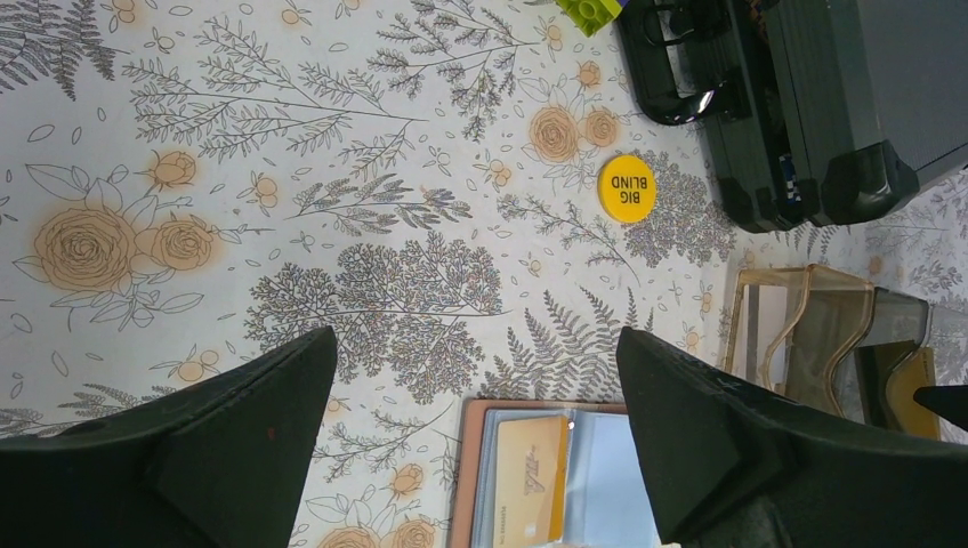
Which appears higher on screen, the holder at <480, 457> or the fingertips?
the fingertips
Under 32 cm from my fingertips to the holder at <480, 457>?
yes
